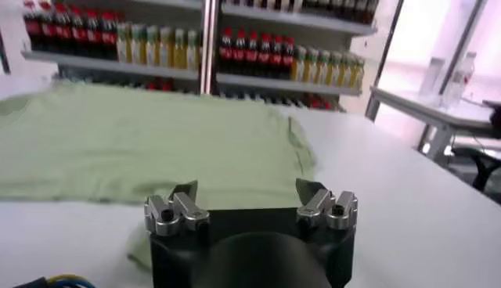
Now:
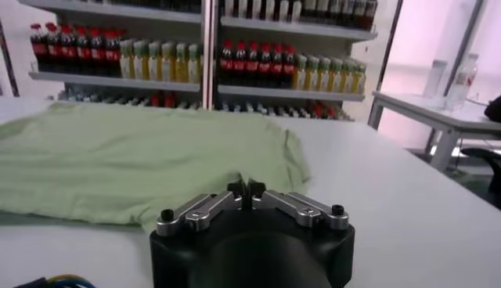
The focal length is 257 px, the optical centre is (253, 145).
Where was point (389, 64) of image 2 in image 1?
[388, 60]
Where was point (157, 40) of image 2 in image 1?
[155, 24]
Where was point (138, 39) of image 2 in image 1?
[135, 23]
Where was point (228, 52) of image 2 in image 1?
[228, 40]
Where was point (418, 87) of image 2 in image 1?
[415, 84]
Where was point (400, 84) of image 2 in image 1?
[397, 80]
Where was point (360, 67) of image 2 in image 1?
[359, 62]
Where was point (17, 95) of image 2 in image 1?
[8, 73]
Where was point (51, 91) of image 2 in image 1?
[44, 72]
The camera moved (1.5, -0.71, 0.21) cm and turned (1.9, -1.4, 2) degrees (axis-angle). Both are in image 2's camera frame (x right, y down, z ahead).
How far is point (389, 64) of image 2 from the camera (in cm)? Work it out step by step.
Match in image 1: (388, 60)
Lens distortion: small
With the camera's turn undone = (388, 60) rotated by (-1.9, 1.4, -2) degrees = (392, 64)
Parallax in x = 392 − 389 = 3 px, too small to triangulate
Depth by eye ≈ 212.7 cm
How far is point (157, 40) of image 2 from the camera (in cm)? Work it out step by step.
Match in image 1: (155, 24)
Lens distortion: small
With the camera's turn undone = (155, 24) rotated by (-1.9, 1.4, -2) degrees = (160, 39)
Parallax in x = 160 − 157 = 3 px, too small to triangulate
Depth by eye ≈ 159.2 cm
